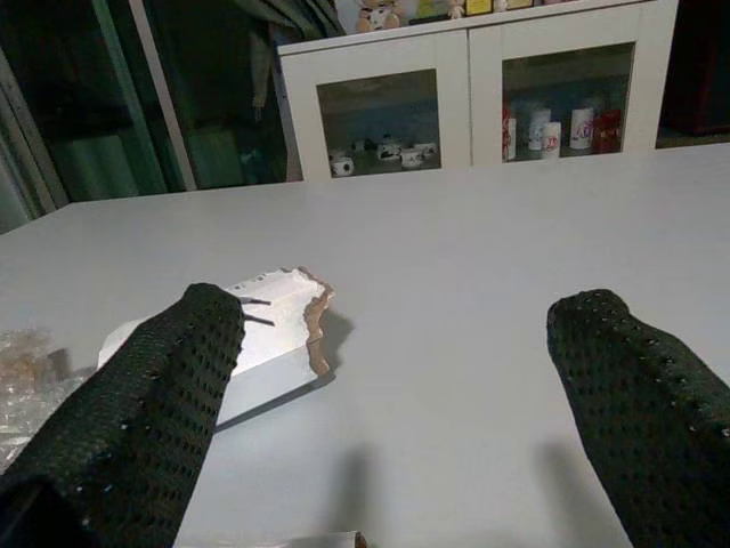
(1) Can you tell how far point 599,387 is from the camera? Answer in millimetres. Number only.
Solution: 83
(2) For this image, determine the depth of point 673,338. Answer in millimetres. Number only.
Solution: 76
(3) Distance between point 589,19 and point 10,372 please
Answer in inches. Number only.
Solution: 37.3
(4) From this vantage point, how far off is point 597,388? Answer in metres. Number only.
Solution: 0.084
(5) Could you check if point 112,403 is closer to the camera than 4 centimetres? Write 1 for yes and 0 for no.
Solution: 0
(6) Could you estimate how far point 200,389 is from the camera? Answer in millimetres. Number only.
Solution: 79
